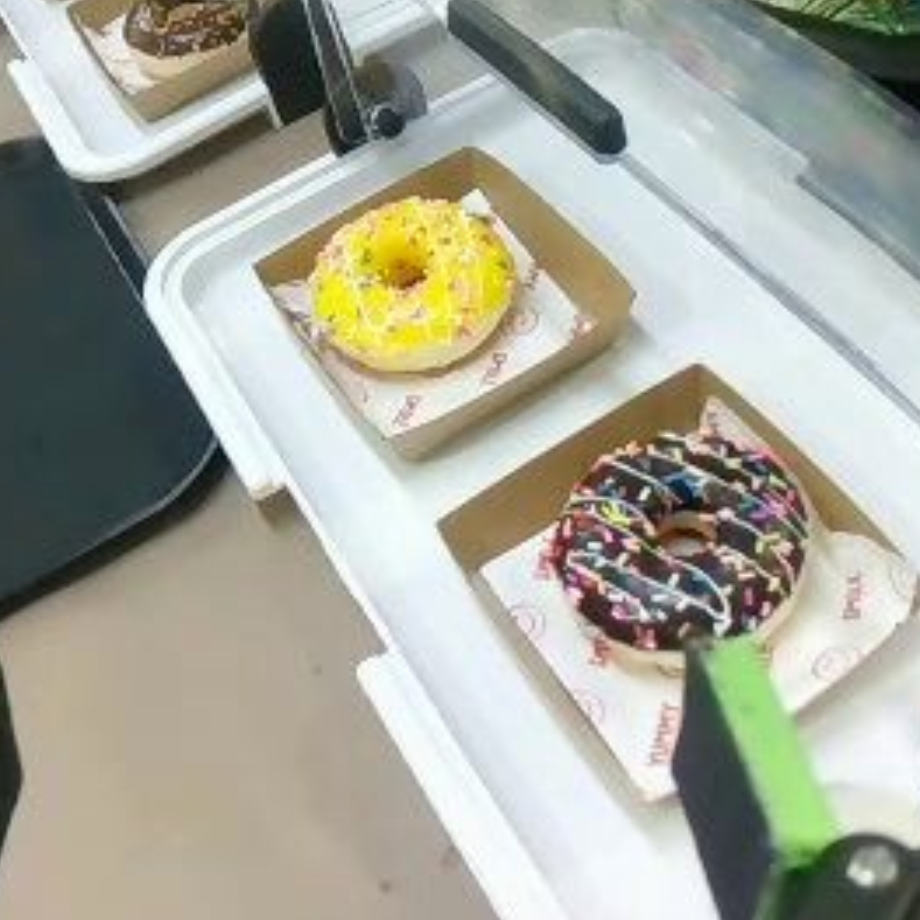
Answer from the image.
Tell me the distance from the camera to the donut at column 414, row 285. Answer in cm. about 58.6 centimetres
is the donut at column 414, row 285 thinner than 20 centimetres across
Write 1 for yes and 0 for no. 1
